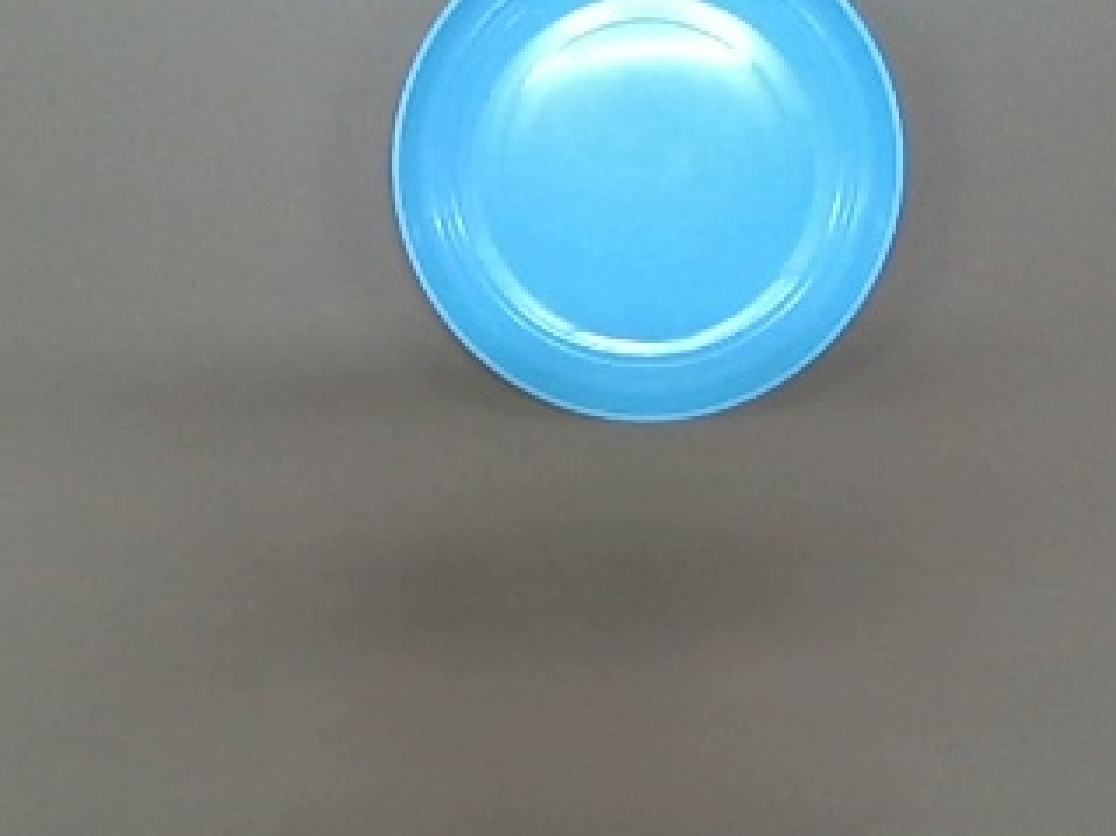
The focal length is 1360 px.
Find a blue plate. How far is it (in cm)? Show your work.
Location: (648, 162)
Edge pixels: (390, 164), (904, 164)
Span in the image = 904 - 390 = 514 px
Real span ~ 19.9 cm
Depth = focal length * real span / span in the image = 1360 * 19.9 / 514 = 52.7 cm
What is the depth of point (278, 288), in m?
0.551
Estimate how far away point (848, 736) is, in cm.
59.7
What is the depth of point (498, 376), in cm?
55.7
